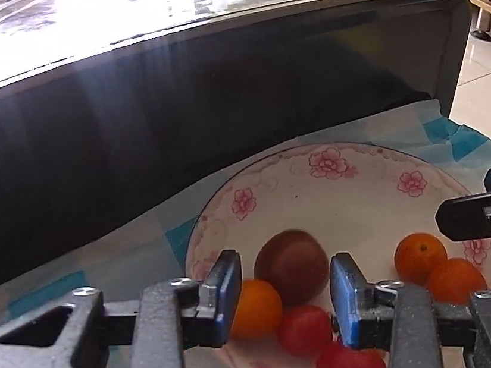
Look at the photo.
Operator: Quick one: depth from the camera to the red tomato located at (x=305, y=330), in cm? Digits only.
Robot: 21
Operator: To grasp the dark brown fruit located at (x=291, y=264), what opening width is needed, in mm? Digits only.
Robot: 39
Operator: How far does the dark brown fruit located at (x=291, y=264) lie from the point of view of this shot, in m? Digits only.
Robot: 0.22
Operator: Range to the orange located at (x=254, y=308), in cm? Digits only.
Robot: 20
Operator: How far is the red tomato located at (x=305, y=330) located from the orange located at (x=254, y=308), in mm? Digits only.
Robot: 28
